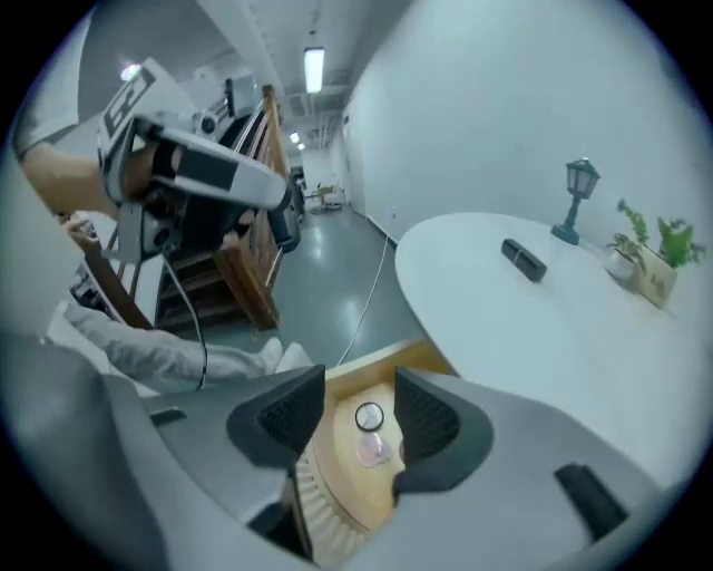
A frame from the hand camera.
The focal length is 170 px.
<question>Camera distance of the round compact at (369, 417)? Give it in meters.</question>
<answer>0.247 meters</answer>
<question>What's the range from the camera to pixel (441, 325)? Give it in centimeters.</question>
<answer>12.4 centimeters</answer>
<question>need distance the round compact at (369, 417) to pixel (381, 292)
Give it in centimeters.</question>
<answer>113.4 centimeters</answer>
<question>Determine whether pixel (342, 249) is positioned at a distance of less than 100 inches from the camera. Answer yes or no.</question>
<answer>Yes</answer>
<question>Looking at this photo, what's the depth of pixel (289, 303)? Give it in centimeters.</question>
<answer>133.2 centimeters</answer>
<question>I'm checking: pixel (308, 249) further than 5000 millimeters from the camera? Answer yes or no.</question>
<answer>No</answer>
